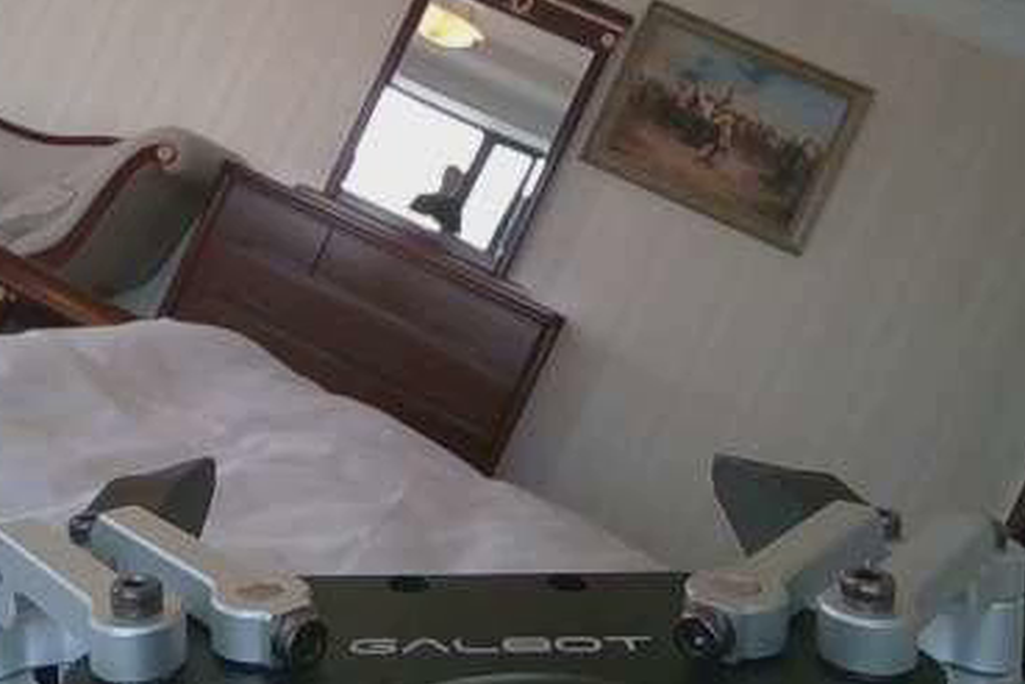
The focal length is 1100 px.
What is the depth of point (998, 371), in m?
3.491
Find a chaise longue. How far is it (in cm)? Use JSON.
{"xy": [98, 207], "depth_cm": 314.5}
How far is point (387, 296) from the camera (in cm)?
327.7
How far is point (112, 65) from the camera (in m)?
3.914
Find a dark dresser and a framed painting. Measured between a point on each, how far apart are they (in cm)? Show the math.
Dark dresser: at (356, 304), depth ~ 328.8 cm
Framed painting: at (731, 129), depth ~ 363.0 cm
Difference in the image plane ~ 134.7 cm
Depth difference = 363.0 - 328.8 = 34.2 cm
Total distance = sqrt(difference in the image plane**2 + depth difference**2) = sqrt(134.7**2 + 34.2**2) = 139.0 cm
